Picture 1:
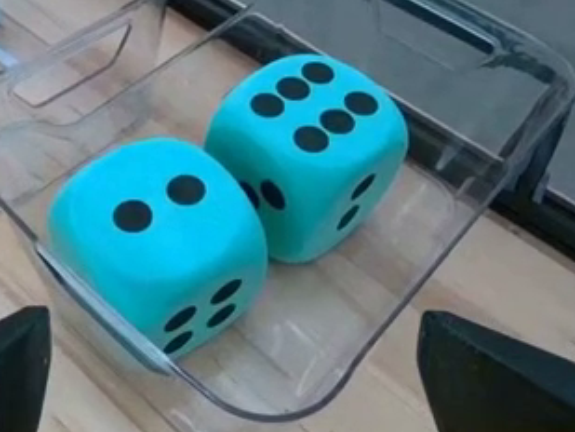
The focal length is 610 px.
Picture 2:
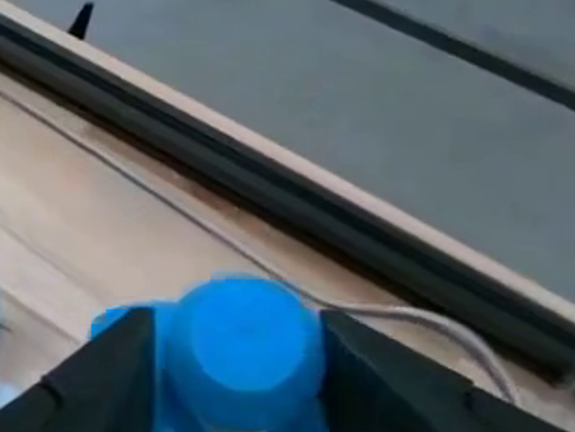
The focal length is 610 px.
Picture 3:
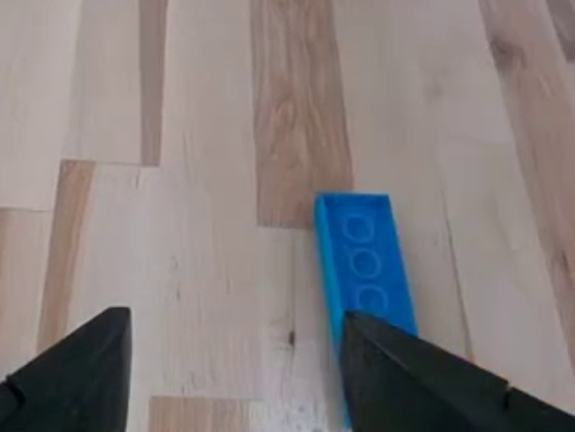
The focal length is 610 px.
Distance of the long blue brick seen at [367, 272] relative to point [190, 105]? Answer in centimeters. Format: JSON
{"estimate_cm": 11.3}

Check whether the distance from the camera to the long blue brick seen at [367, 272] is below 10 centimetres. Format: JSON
{"estimate": false}

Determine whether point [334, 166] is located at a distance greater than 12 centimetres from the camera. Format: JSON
{"estimate": true}

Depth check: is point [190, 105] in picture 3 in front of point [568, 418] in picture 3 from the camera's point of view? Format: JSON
{"estimate": false}

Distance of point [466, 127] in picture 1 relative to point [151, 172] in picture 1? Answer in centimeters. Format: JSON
{"estimate_cm": 23.8}

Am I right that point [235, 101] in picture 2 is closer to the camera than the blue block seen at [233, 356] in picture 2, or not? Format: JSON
{"estimate": false}

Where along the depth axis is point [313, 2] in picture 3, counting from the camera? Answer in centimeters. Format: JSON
{"estimate_cm": 33.8}

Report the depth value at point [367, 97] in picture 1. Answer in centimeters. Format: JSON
{"estimate_cm": 32.1}

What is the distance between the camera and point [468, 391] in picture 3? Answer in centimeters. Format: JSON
{"estimate_cm": 7.7}

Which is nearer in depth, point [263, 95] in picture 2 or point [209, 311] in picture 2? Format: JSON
{"estimate": "point [209, 311] in picture 2"}

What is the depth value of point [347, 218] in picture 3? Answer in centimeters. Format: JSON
{"estimate_cm": 26.7}

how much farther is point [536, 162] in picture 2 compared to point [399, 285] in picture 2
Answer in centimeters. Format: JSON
{"estimate_cm": 138.0}

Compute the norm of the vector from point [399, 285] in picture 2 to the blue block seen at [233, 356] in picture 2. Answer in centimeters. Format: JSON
{"estimate_cm": 20.2}

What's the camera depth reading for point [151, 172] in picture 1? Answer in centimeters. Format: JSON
{"estimate_cm": 27.0}

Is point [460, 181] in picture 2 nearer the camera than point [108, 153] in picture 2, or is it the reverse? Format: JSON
{"estimate": "point [108, 153] in picture 2"}

